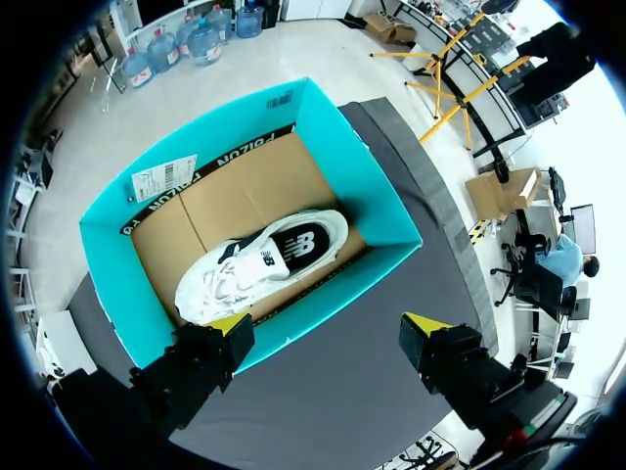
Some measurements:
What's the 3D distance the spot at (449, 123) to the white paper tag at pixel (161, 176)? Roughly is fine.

The vector from the spot at (449, 123) to the white paper tag at pixel (161, 176) has a length of 231 cm.

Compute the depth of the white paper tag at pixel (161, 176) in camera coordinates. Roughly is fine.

The camera is separated from the white paper tag at pixel (161, 176) by 22 cm.

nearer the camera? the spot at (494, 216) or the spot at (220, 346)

For the spot at (494, 216) versus the spot at (220, 346), closer to the camera is the spot at (220, 346).

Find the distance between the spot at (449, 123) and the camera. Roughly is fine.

The spot at (449, 123) is at a depth of 159 cm.

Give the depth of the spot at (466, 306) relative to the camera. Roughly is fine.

The spot at (466, 306) is at a depth of 46 cm.

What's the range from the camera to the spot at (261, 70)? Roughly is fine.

Judging by eye, the spot at (261, 70) is 115 cm from the camera.

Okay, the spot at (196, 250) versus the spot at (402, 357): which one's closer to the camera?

Of the spot at (196, 250) and the spot at (402, 357), the one in front from the camera's view is the spot at (196, 250).

